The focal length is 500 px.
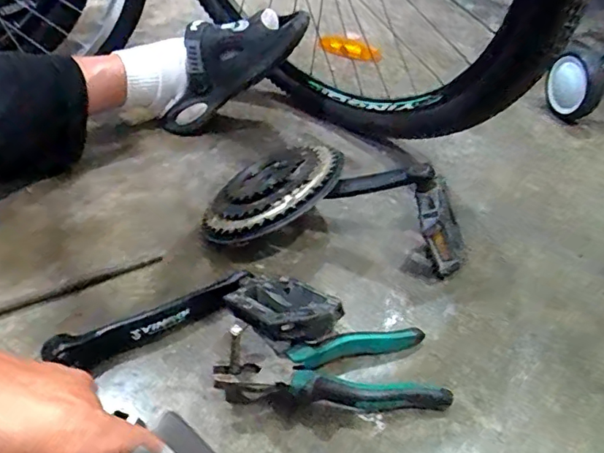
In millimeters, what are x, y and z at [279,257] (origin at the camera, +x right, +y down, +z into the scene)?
(-25, 34, 556)

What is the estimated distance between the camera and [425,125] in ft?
2.259

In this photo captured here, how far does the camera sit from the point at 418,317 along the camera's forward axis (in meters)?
0.500

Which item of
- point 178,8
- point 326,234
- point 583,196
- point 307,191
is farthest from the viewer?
point 178,8

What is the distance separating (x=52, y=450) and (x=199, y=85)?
58.4 cm

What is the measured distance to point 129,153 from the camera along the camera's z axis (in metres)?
0.705

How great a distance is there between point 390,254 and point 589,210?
0.280 m

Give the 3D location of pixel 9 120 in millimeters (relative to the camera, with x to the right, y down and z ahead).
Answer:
(-345, -124, 592)

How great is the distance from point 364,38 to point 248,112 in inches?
9.64

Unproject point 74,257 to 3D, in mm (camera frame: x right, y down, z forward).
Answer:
(-245, 34, 544)

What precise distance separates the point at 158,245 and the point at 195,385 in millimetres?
185

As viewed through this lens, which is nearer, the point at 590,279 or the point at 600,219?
the point at 590,279

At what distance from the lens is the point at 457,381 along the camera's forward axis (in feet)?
1.461

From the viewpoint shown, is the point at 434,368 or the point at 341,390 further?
the point at 434,368

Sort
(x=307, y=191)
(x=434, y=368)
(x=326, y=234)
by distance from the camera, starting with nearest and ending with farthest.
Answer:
(x=434, y=368) → (x=307, y=191) → (x=326, y=234)

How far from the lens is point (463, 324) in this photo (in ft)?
1.613

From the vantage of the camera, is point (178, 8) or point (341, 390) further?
point (178, 8)

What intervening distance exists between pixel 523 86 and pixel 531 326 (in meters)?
0.260

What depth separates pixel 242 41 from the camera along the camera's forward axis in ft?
2.207

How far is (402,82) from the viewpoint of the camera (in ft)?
2.158

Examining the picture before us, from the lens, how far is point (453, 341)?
1.560 ft

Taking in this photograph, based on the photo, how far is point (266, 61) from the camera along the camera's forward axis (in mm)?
668

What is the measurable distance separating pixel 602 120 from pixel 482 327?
536mm
